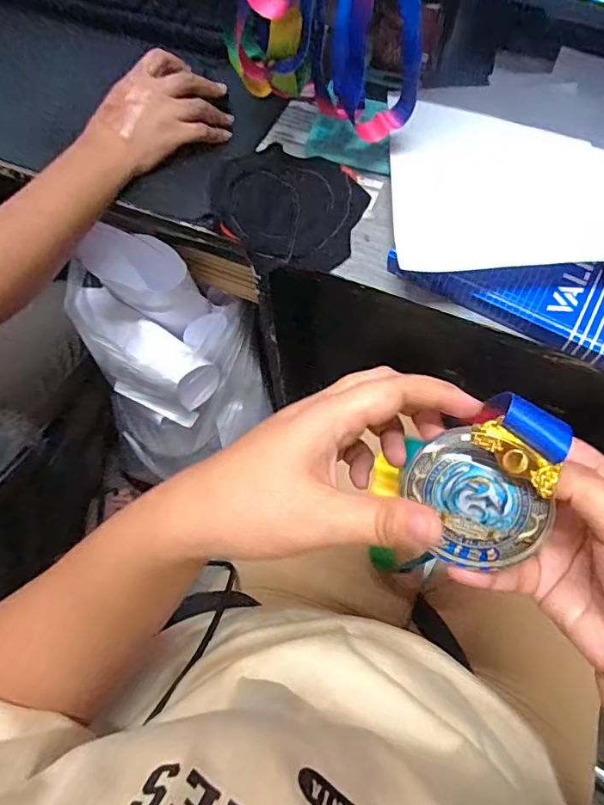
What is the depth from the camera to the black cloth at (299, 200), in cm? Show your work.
Edges: (210, 202), (370, 202)
True span across the line of sight ≈ 15.3 cm
Apparent span = 370 − 210 = 160 px
Focal length ≈ 520 px
Depth = focal length × true span / apparent span = 520 × 15.3 / 160 = 49.7 cm
